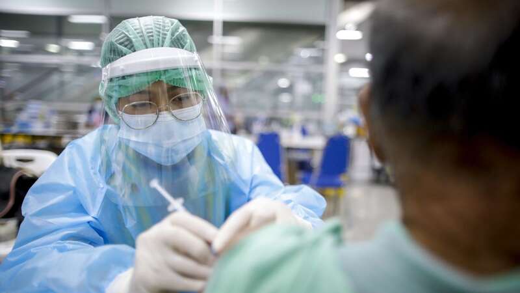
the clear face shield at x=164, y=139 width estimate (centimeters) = 27
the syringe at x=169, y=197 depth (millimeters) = 741
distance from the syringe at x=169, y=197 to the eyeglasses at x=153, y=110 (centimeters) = 20
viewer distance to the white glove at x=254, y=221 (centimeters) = 66
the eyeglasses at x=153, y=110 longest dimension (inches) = 5
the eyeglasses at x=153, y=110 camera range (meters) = 0.88
